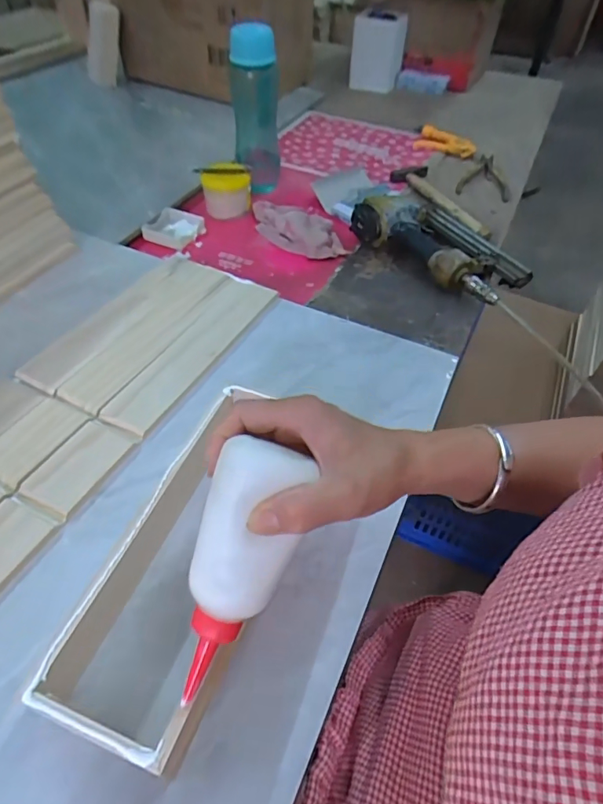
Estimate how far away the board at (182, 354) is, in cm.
55.3
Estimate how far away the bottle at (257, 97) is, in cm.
77.6
